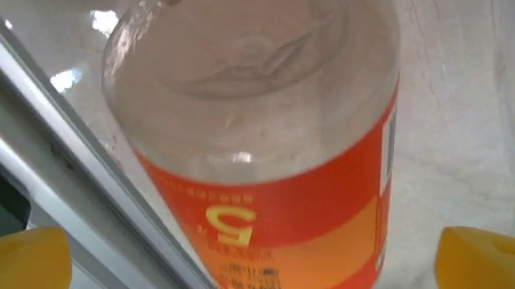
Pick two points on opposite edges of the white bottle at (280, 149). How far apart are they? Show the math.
True size ≈ 5.0 cm
Opposite edges: (128, 138), (390, 158)
Size in pixels = √((390 − 128)² + (158 − 138)²) = 263 px
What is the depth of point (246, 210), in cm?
7.9
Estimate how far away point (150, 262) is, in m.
0.202
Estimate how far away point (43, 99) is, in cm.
13.8
